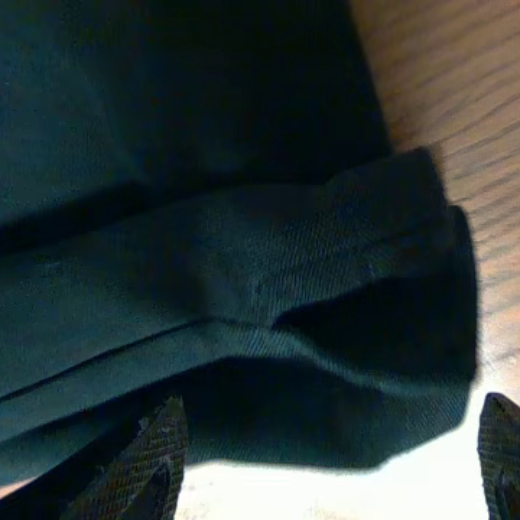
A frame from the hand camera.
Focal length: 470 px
Report the distance the black garment at (161, 231) lies ahead of the fingertips along the gripper's heading. In centimetres, please. Round it.

3

Before grasping the black garment at (161, 231), what lateral and vertical alignment move is needed? In centimetres, please. Round it.

4 left / 3 up

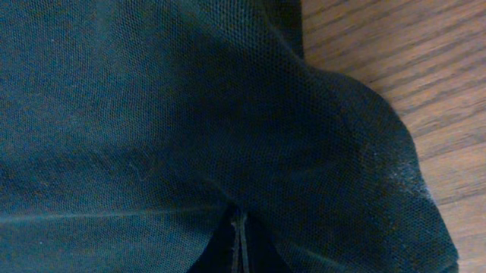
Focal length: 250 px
Before grasping the dark fabric at (175, 120), what lateral and vertical alignment move is needed? In centimetres, please. Round it.

2 left / 4 up

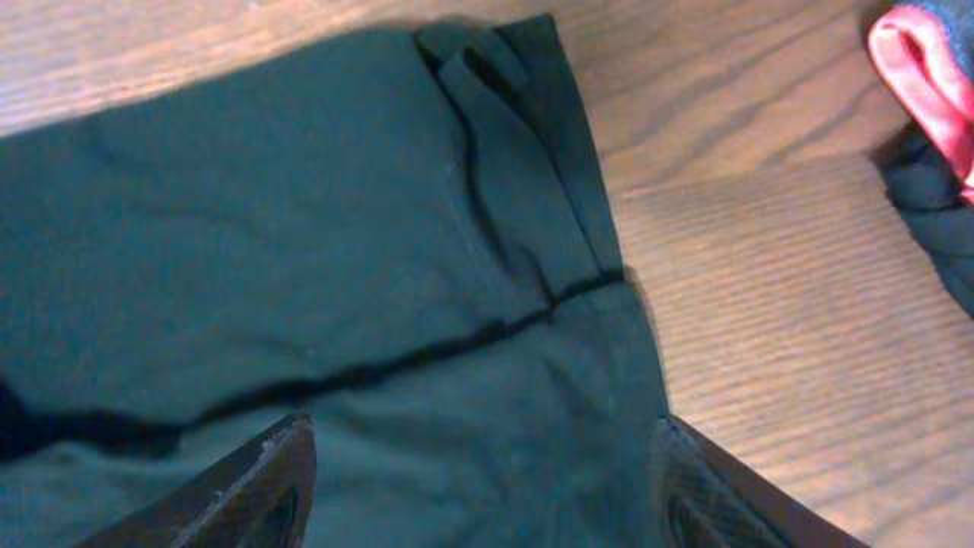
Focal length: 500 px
Before grasping the dark fabric at (921, 181), what lateral and vertical alignment move is needed? In centimetres, please. Round it.

18 right / 2 up

